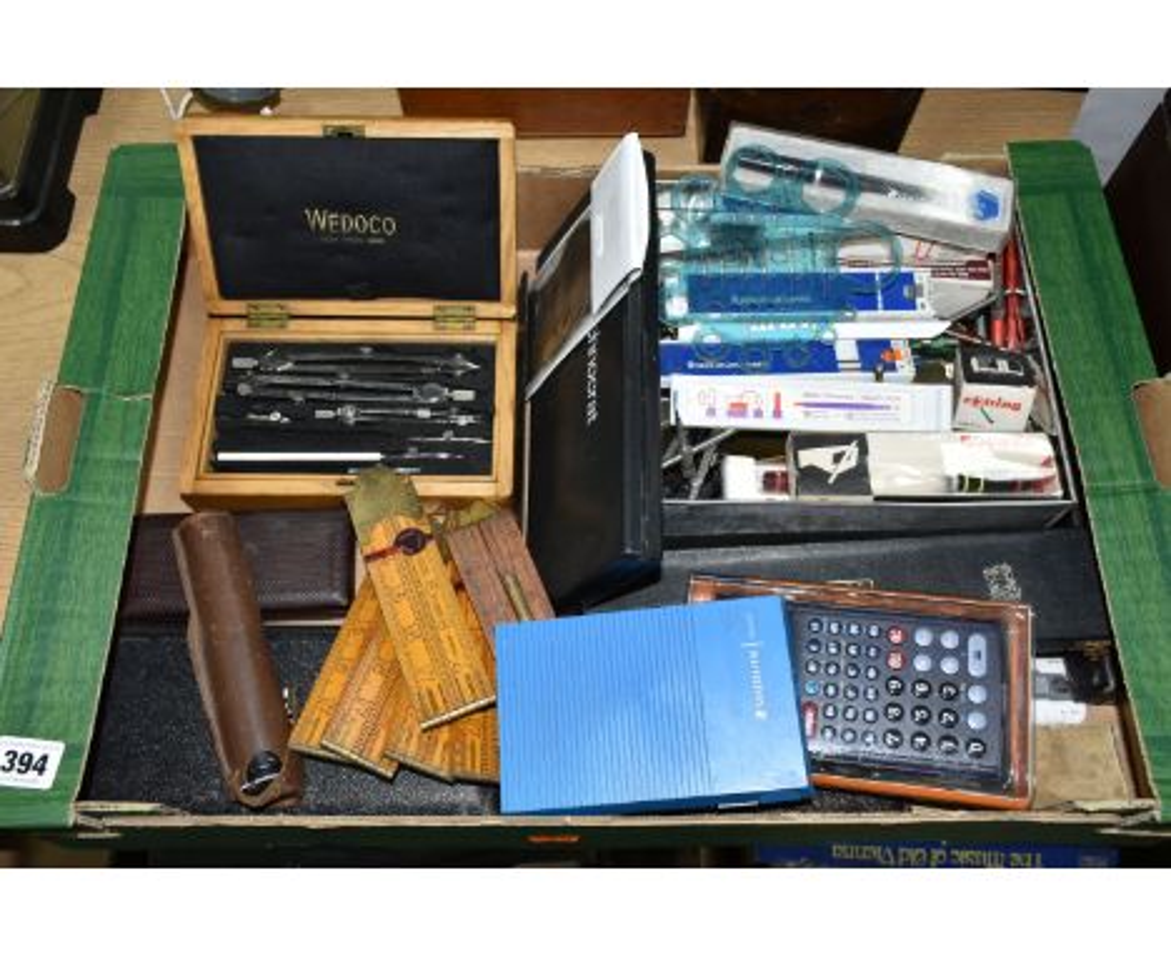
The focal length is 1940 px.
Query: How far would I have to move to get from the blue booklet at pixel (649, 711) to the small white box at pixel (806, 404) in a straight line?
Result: 19.6 centimetres.
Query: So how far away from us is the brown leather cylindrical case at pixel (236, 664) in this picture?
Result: 95.8 centimetres.
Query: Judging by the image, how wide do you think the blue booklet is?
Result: 9.2 centimetres.
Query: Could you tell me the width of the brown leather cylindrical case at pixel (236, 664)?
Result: 3.8 centimetres.
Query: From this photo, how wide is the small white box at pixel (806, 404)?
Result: 2.6 centimetres.
